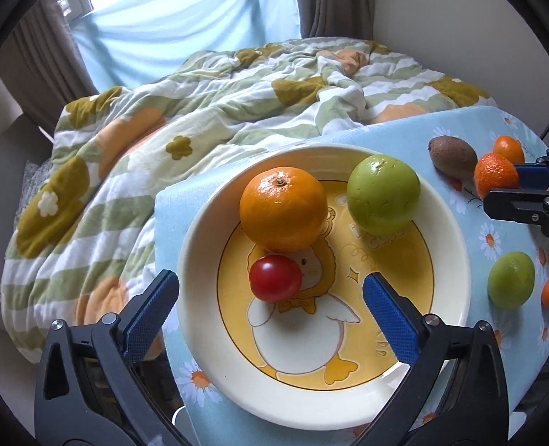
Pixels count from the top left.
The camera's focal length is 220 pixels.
**What is the distance between the camera and pixel <334, 152> (cm)?**
16.4 cm

**From the viewpoint of this shot, is pixel <122, 105> under 30 cm away?**
Nope

**Give me the depth of pixel <141, 247>. Use cm.**
40.0 cm

